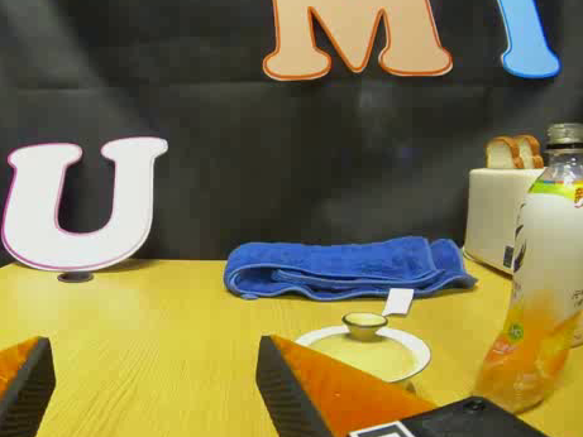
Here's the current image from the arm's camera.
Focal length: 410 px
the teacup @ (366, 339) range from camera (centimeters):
30
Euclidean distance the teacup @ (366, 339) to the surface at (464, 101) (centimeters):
62
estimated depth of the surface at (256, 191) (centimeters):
74
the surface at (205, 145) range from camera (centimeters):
72
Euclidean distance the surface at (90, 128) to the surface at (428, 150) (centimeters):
65
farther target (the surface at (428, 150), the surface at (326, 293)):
surface at (428, 150)
